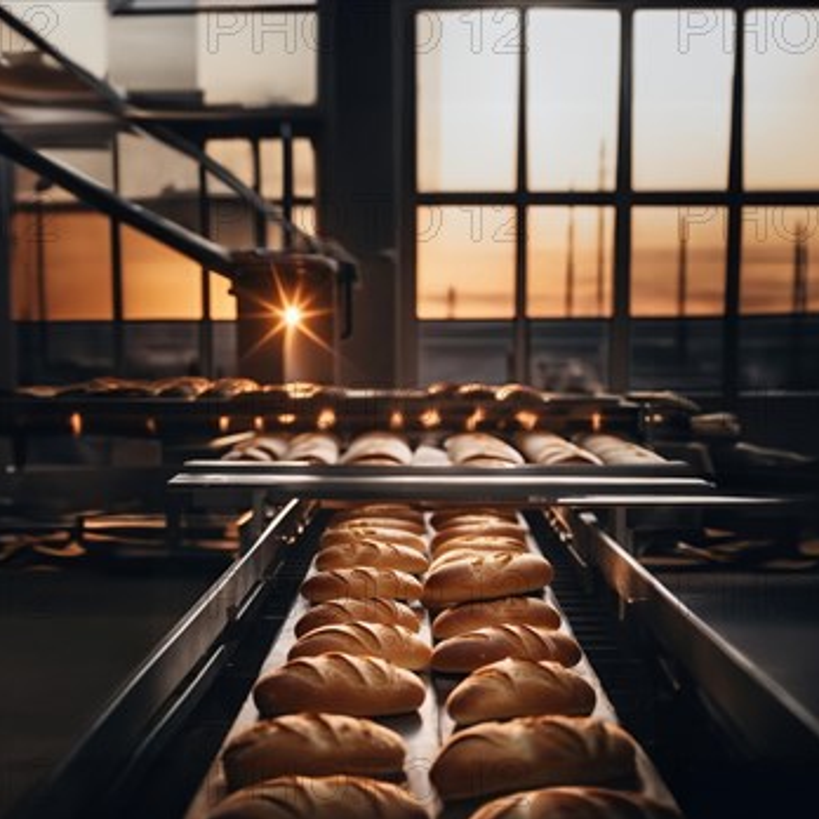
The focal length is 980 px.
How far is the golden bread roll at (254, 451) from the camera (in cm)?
277.4
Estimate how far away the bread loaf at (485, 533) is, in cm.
252.0
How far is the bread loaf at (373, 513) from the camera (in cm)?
281.4
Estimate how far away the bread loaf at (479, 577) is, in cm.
206.2
